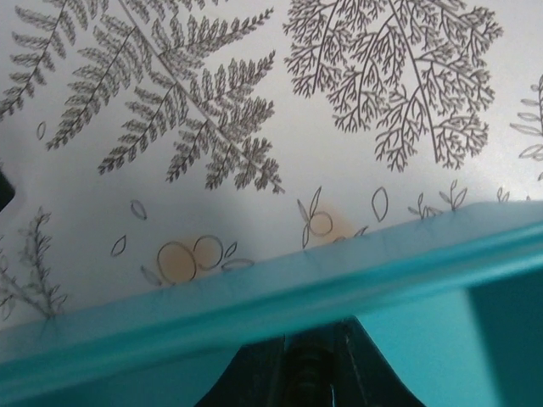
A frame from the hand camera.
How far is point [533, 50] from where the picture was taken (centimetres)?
9.7 cm
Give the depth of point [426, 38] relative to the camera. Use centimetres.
10.1 cm
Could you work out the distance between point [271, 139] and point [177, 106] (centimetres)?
3.0 cm
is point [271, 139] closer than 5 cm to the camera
no
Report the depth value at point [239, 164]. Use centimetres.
10.8 cm
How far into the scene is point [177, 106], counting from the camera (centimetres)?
11.1 cm
